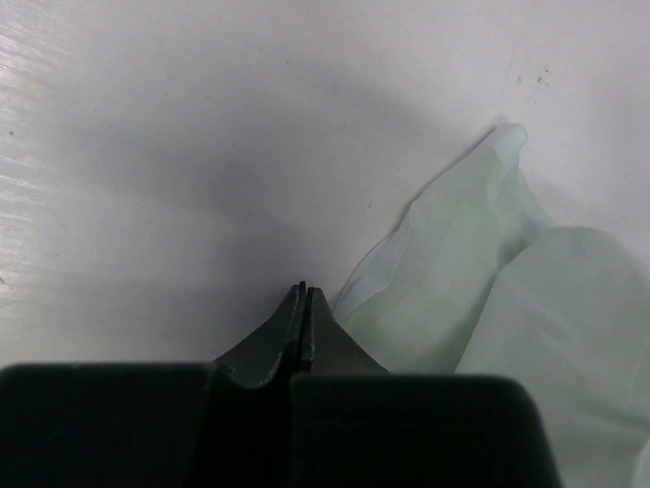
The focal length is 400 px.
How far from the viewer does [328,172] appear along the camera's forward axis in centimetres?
14.5

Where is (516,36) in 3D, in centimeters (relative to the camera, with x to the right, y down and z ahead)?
(8.2, -9.0, 16.8)

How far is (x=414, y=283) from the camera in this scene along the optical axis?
17.1cm

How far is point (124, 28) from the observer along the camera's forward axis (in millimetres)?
106

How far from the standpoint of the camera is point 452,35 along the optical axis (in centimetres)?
15.3

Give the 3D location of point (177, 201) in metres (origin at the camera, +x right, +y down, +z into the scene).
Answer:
(-0.046, -0.014, 0.124)

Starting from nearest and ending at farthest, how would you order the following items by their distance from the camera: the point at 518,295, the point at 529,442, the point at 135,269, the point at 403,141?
the point at 529,442
the point at 135,269
the point at 403,141
the point at 518,295

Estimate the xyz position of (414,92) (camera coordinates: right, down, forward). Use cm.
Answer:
(3.5, -5.9, 15.2)

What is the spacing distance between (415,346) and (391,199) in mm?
67

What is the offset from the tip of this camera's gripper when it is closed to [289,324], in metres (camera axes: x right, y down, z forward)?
(-0.003, 0.003, -0.046)

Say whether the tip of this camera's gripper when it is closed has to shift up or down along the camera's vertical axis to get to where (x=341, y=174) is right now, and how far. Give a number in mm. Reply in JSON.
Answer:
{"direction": "up", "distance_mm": 44}

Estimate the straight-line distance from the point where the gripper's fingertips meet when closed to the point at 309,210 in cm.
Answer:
3.1

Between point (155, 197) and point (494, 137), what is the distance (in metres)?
0.142

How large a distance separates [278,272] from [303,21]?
0.278 feet

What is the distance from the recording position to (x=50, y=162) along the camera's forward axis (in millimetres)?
106

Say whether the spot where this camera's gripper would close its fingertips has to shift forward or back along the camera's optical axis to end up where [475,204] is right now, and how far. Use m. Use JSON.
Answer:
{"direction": "forward", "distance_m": 0.030}

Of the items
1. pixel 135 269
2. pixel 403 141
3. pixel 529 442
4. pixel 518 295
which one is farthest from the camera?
pixel 518 295

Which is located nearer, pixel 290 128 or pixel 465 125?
pixel 290 128

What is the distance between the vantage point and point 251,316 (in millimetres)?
147

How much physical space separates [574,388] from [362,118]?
167mm

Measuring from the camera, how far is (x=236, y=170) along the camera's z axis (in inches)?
5.10

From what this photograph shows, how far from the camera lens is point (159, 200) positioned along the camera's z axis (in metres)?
0.122

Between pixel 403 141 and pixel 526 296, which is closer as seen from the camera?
pixel 403 141

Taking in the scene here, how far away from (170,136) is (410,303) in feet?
0.378

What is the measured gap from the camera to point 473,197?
177mm

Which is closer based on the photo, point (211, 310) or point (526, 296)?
point (211, 310)
